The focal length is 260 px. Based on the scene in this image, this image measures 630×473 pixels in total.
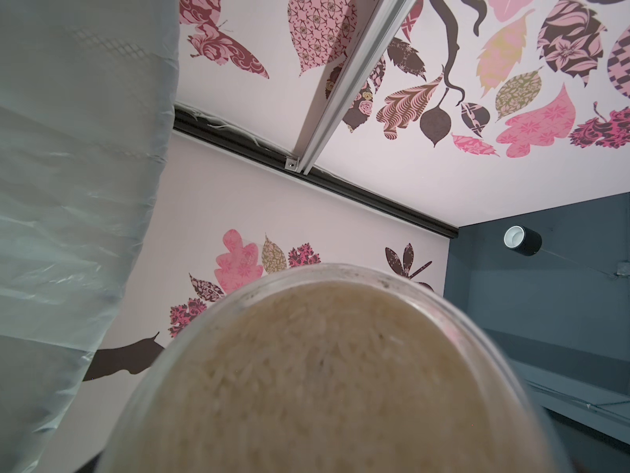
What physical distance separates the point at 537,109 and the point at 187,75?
0.617 metres

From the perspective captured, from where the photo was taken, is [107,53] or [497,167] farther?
[497,167]

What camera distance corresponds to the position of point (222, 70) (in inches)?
19.36

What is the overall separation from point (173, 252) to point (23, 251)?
1.722ft

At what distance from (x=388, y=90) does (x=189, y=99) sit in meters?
0.468

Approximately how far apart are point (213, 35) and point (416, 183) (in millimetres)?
504

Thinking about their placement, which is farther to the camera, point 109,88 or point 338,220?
point 338,220

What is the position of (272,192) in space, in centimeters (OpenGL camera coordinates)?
(-11.1, 11.3, -71.0)

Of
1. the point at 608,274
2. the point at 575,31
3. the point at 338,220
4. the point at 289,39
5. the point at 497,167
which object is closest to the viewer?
the point at 575,31

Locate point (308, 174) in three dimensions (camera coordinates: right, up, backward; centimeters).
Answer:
(-1.6, 15.9, -70.9)

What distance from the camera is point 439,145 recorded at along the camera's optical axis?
483 mm

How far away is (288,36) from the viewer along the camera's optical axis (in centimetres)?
37.8

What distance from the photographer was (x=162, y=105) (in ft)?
0.498

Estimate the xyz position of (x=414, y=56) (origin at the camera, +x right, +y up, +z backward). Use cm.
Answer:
(13.3, 22.5, -33.8)

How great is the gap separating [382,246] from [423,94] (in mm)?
454

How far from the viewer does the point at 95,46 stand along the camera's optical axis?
126mm

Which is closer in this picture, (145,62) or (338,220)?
(145,62)

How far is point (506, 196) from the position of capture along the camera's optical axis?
56.8 centimetres

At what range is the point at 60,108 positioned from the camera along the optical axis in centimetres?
13.7

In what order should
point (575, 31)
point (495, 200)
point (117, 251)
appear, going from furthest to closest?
point (495, 200) > point (575, 31) > point (117, 251)

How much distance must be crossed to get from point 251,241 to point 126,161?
0.527 metres

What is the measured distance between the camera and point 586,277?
2.119m

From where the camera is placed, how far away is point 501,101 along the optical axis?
354 mm
